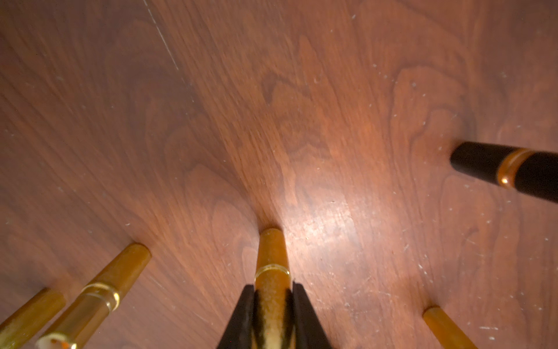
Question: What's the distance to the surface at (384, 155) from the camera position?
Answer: About 5 in

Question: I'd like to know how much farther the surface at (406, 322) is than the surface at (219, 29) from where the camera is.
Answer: About 3 in

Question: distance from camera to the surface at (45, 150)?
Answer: About 5 in

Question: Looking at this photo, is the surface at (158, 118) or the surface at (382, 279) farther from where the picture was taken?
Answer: The surface at (382, 279)

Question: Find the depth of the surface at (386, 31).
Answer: About 4 in

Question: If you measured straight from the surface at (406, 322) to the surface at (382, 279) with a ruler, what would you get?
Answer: About 2 in

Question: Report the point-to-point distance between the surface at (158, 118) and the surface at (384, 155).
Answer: About 6 in

